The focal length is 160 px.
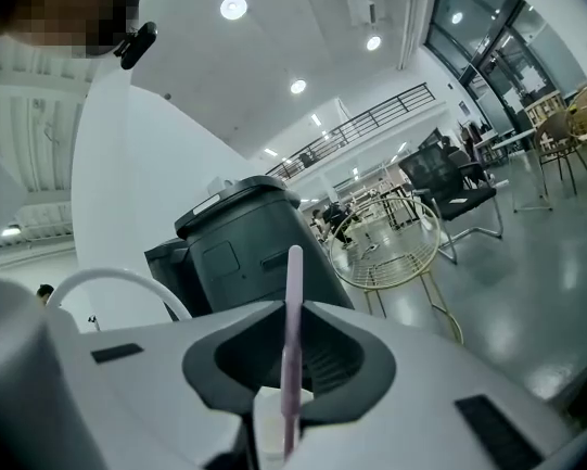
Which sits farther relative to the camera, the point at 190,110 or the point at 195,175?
the point at 190,110

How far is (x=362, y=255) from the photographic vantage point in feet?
7.584

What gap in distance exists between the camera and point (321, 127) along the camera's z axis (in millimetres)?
5104

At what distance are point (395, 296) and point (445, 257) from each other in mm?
617

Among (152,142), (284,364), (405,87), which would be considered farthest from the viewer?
(405,87)

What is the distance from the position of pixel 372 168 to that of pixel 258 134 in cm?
429.9

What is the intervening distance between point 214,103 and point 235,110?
2.333 ft

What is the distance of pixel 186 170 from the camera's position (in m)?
1.775

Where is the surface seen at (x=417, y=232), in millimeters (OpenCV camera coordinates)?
(1901, -6, 2166)

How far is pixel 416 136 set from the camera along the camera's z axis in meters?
4.048

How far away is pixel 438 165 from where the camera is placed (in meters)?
1.115

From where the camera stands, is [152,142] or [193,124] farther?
[193,124]

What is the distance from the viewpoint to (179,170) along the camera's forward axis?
5.522 ft

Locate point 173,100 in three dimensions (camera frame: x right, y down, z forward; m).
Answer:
(-3.393, -3.662, 3.076)

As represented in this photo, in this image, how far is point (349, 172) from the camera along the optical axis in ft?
17.432

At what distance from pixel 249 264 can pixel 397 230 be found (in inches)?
118.36

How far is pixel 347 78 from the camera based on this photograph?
148.86 inches
